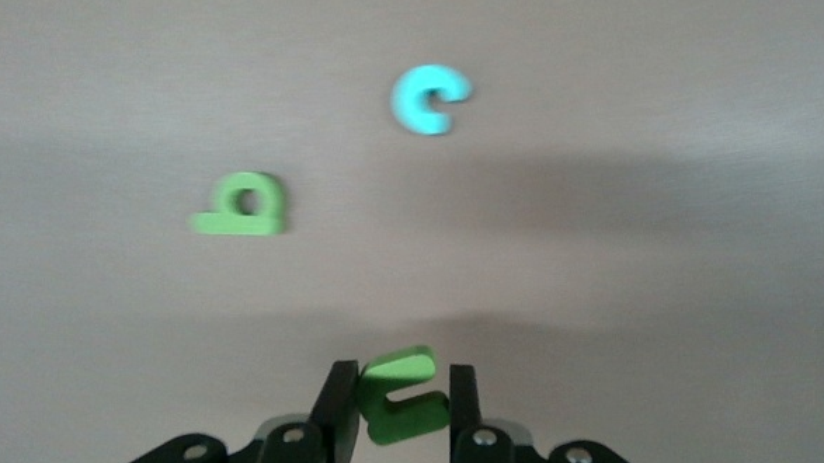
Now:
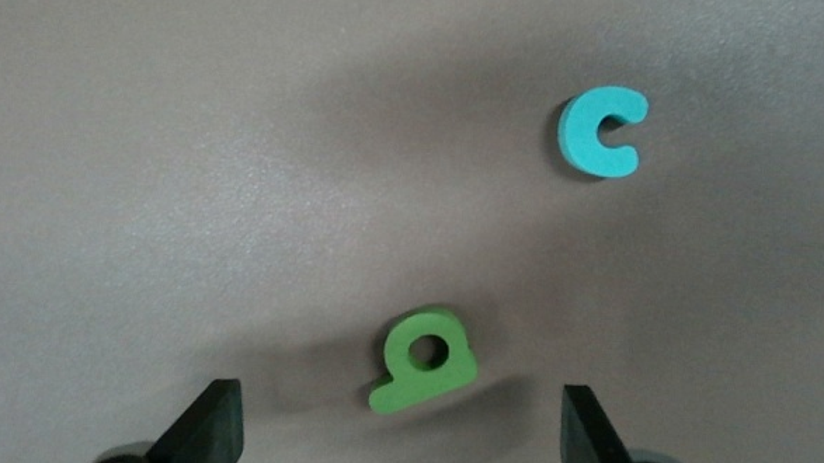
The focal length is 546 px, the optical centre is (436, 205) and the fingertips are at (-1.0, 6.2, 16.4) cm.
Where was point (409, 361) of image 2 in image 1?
[231, 202]
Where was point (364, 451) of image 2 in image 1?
[176, 253]
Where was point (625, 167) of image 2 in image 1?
[441, 128]
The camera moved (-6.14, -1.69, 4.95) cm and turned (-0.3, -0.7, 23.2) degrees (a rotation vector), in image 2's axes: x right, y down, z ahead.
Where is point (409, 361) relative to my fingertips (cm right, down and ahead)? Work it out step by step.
Same point in image 1: (231, 202)
Lens distortion: small
With the camera's turn undone = (231, 202) rotated by (0.3, 0.7, -23.2) degrees = (253, 279)
Shift in x = 253 - 409 = -156 px
Pixels from centre = 253 - 436 = -183 px
Depth = (focal length * move right - pixels from centre * move ahead) / shift = (546 * (-6.14) - (-183) * 4.95) / (-156) = (-3352.44 - (-905.85)) / (-156) = -2446.59 / (-156) = 15.7 cm
Right of the camera = (x - centre x) * depth / focal length = (409 - 436) * 15.7 / 546 = -0.8 cm
Down from the camera = (y - centre y) * depth / focal length = (361 - 205) * 15.7 / 546 = 4.5 cm
From the fingertips = (right, down, depth) - fingertips = (-0.8, 4.5, 15.7) - (-1.0, 6.2, 16.4) = (0.2, -1.7, -0.7) cm
Between the fingers? maybe
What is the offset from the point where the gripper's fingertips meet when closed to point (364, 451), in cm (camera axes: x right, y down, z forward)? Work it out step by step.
Same point in image 1: (176, 253)
Lens distortion: small
With the camera's turn undone = (176, 253) rotated by (0.3, 0.7, -23.2) degrees = (223, 347)
Shift in x = 223 - 364 = -141 px
Pixels from centre = 223 - 436 = -213 px
Depth = (focal length * move right - pixels from centre * move ahead) / shift = (546 * (-6.14) - (-213) * 4.95) / (-141) = (-3352.44 - (-1054.35)) / (-141) = -2298.09 / (-141) = 16.3 cm
Right of the camera = (x - centre x) * depth / focal length = (364 - 436) * 16.3 / 546 = -2.1 cm
Down from the camera = (y - centre y) * depth / focal length = (451 - 205) * 16.3 / 546 = 7.3 cm
From the fingertips = (right, down, depth) - fingertips = (-2.1, 7.3, 16.3) - (-1.0, 6.2, 16.4) = (-1.1, 1.1, -0.1) cm
Between the fingers? maybe
